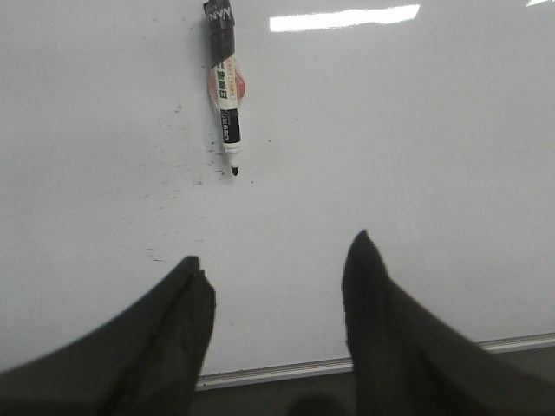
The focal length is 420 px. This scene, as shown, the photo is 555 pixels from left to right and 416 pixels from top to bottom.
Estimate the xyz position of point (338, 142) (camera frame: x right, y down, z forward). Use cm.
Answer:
(5.4, -4.1, 38.0)

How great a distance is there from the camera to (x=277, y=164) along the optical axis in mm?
382

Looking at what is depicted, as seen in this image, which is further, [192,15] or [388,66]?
[388,66]

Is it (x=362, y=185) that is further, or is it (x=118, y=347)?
(x=362, y=185)

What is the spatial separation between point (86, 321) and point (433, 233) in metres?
0.351

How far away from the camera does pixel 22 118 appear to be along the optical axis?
1.152 feet

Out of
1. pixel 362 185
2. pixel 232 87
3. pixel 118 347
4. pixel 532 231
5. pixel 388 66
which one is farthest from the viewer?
pixel 532 231

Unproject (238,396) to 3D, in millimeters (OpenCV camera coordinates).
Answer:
(-43, 221, 456)

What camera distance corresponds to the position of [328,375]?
0.462m

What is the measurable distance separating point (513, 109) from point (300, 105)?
0.622 feet

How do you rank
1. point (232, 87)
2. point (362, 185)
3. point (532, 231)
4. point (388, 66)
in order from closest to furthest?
point (232, 87)
point (388, 66)
point (362, 185)
point (532, 231)

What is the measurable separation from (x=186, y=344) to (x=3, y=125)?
0.339 meters

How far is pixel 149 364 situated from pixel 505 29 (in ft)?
1.270

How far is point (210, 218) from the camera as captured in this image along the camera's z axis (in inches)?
15.57

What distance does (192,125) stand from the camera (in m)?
0.364

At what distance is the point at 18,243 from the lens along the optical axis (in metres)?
0.389

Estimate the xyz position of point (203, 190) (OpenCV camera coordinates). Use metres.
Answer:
(-0.068, 0.001, 0.385)

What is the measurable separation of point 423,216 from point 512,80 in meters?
0.141

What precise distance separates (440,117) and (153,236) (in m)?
0.281

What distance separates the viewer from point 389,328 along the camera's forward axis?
8.8 cm

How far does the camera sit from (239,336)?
44.3 centimetres

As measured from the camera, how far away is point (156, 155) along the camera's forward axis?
37.1 cm

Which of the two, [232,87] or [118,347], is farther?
[232,87]
